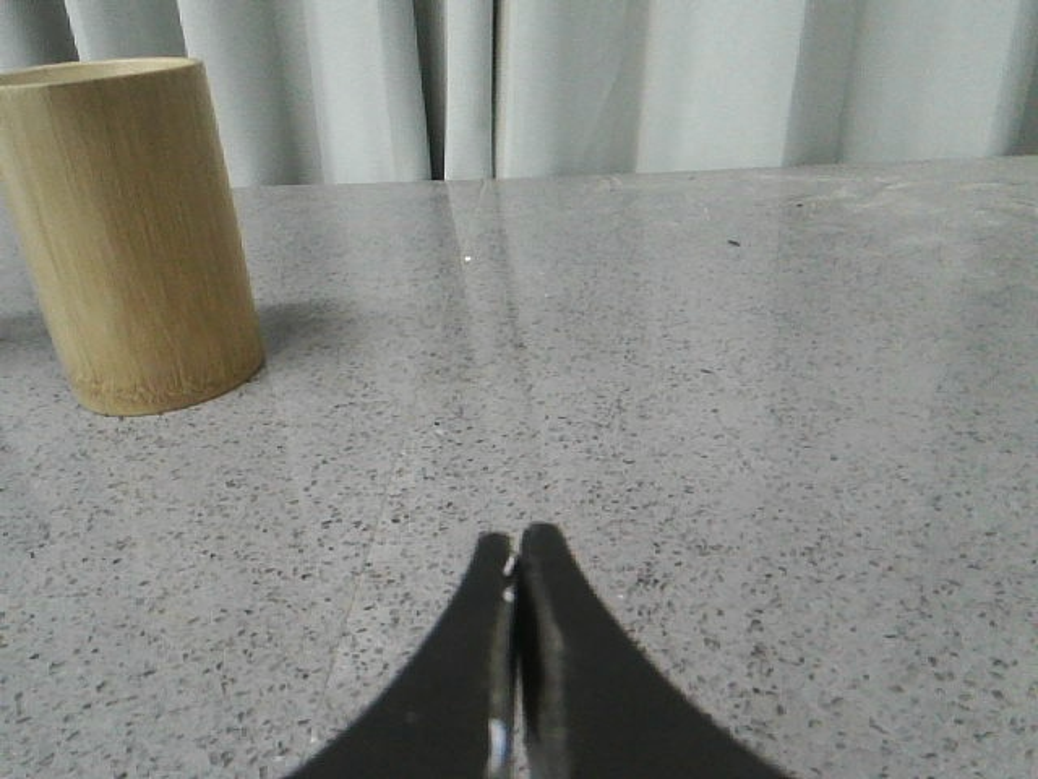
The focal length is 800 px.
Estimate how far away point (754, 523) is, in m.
0.247
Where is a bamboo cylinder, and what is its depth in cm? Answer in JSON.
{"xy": [114, 171], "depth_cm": 28.2}
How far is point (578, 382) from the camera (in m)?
0.335
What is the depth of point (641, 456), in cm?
28.3
